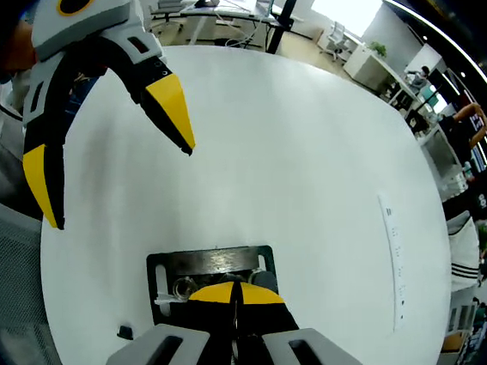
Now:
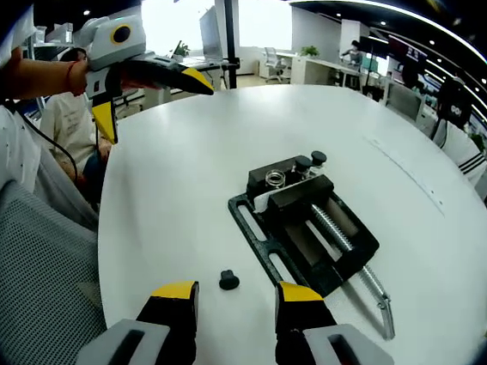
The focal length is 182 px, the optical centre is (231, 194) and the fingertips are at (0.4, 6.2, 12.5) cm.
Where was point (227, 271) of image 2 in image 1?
[126, 328]
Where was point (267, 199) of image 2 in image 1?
[169, 305]
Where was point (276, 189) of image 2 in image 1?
[177, 300]
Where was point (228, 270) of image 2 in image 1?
[128, 327]
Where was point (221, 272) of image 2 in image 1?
[121, 325]
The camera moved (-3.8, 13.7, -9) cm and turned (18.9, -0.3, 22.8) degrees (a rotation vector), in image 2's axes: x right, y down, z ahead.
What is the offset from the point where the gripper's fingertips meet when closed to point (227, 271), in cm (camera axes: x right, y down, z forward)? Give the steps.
Match in image 1: (126, 328)
Lens distortion: too large to triangulate
Estimated depth ≈ 16.2 cm
Right of the camera ≈ -0.4 cm
Down from the camera ≈ 7.4 cm
Offset = (right, down, depth) - fingertips = (-0.4, 7.4, 16.2) - (0.4, 6.2, 12.5) = (-0.8, 1.2, 3.7) cm
Is that point where the fingertips would close? no
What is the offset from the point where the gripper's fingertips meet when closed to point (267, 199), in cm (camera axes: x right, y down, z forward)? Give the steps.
Match in image 1: (169, 305)
Lens distortion: too large to triangulate
Estimated depth ≈ 17.9 cm
Right of the camera = (x - centre x) * depth / focal length = (267 - 231) * 17.9 / 182 = 3.5 cm
Down from the camera = (y - centre y) * depth / focal length = (199 - 194) * 17.9 / 182 = 0.5 cm
Offset = (right, down, depth) - fingertips = (3.5, 0.5, 17.9) - (0.4, 6.2, 12.5) = (3.1, -5.7, 5.4) cm
Is that point where the fingertips would close? no
